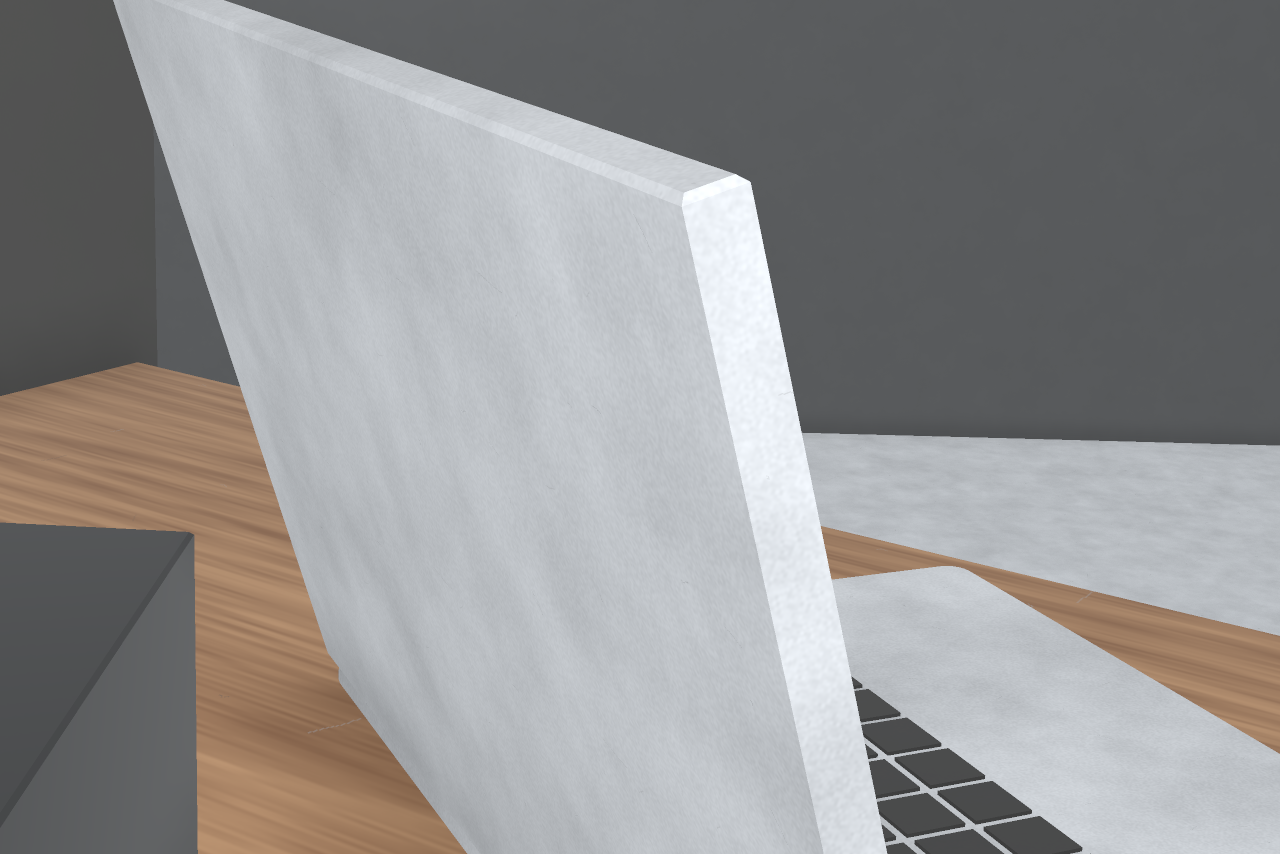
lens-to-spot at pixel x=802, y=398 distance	316.4 cm
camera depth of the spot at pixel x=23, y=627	34.3 cm
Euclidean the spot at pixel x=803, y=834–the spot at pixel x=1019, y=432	305.4 cm
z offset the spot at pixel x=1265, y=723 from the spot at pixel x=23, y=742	23.8 cm
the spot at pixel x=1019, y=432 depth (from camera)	321.6 cm
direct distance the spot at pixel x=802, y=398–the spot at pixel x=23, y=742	288.9 cm
